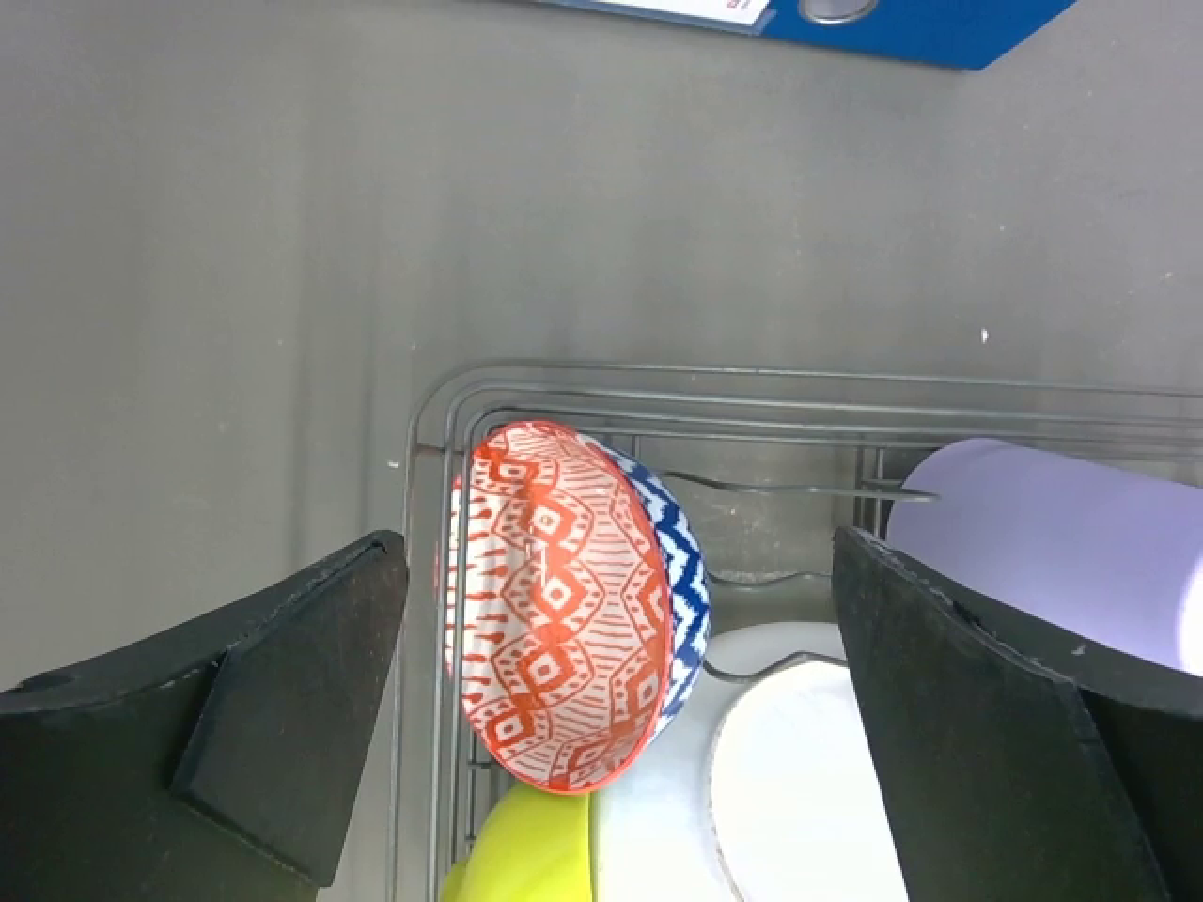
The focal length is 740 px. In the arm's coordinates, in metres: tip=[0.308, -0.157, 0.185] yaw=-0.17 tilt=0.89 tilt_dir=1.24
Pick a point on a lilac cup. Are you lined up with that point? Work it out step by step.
Lilac cup: pixel (1062, 545)
Going straight down, the gripper lands at: (567, 516)
Offset right in the picture ≈ 0.155 m
Offset up in the picture ≈ -0.010 m
Picture right, in the arm's axes = (cos(yaw), sin(yaw)) = (cos(-0.17), sin(-0.17)) = (0.986, -0.169)
Picture up, in the arm's axes = (-sin(yaw), cos(yaw)) = (0.169, 0.986)
Move = offset right × picture right + offset up × picture up = 0.155 × (0.986, -0.169) + (-0.010) × (0.169, 0.986) = (0.151, -0.036) m
New position = tip + move = (0.308, -0.157) + (0.151, -0.036) = (0.459, -0.193) m
Distance to move = √(0.151² + (-0.036)²) = 0.155 m
Lined up (within 0.02 m)? 0.155 ≥ 0.02, so no
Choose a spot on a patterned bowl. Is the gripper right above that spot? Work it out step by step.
Patterned bowl: pixel (566, 602)
Going straight down, the gripper lands at: (567, 516)
Offset right in the picture ≈ -0.001 m
Offset up in the picture ≈ -0.026 m
Picture right, in the arm's axes = (cos(yaw), sin(yaw)) = (cos(-0.17), sin(-0.17)) = (0.986, -0.169)
Picture up, in the arm's axes = (-sin(yaw), cos(yaw)) = (0.169, 0.986)
Move = offset right × picture right + offset up × picture up = -0.001 × (0.986, -0.169) + (-0.026) × (0.169, 0.986) = (-0.005, -0.025) m
New position = tip + move = (0.308, -0.157) + (-0.005, -0.025) = (0.303, -0.182) m
Distance to move = √((-0.005)² + (-0.025)²) = 0.025 m
Lined up (within 0.02 m)? 0.025 ≥ 0.02, so no
